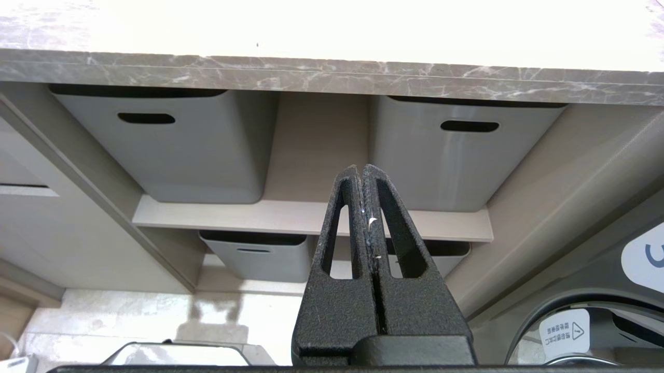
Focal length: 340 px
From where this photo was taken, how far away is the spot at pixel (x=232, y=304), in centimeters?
Its depth is about 97.8 centimeters.
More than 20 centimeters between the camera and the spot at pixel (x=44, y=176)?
yes
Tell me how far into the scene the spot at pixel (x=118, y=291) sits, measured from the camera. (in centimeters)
Maybe 99.5 centimeters.
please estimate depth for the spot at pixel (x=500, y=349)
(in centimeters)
It's 58.2 centimeters away.
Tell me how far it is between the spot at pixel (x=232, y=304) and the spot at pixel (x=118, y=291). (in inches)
Close to 13.8 inches.
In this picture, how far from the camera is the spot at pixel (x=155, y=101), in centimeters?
It's roughly 42.9 centimeters from the lens.
